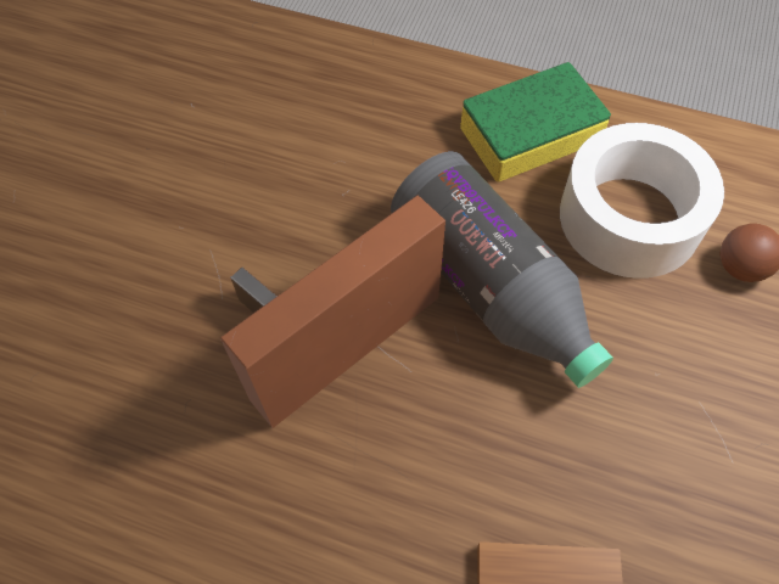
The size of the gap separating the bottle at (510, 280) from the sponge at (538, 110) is 1 inch.
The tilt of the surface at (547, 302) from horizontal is 32 deg.
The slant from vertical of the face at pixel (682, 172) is 0 deg.
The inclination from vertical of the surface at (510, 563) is 90 deg.
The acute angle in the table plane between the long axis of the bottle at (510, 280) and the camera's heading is 34 deg.
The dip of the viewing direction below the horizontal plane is 61 deg.
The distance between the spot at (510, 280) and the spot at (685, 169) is 7 inches.
